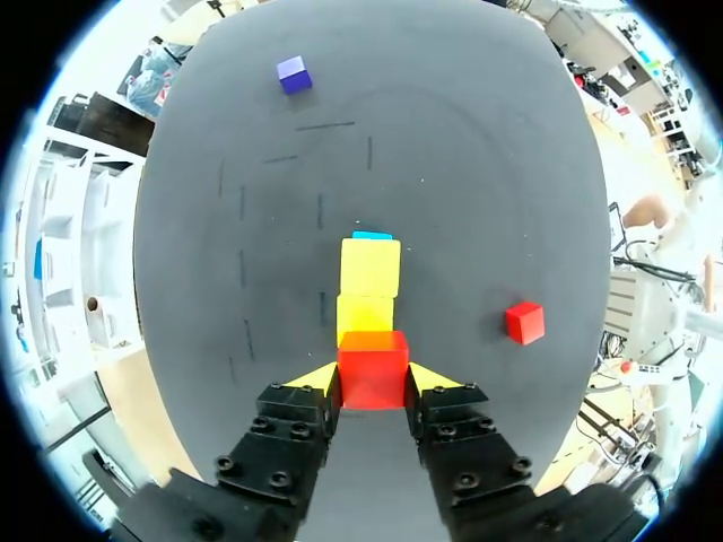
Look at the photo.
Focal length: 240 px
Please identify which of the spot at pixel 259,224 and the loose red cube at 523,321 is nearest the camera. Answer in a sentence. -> Between the spot at pixel 259,224 and the loose red cube at 523,321, the lens is nearest to the loose red cube at 523,321.
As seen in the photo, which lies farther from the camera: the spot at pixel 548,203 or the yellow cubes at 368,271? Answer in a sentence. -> Between the spot at pixel 548,203 and the yellow cubes at 368,271, the object deeper in the scene is the spot at pixel 548,203.
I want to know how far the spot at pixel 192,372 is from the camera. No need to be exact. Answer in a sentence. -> In camera coordinates, the spot at pixel 192,372 has a depth of 23 cm.
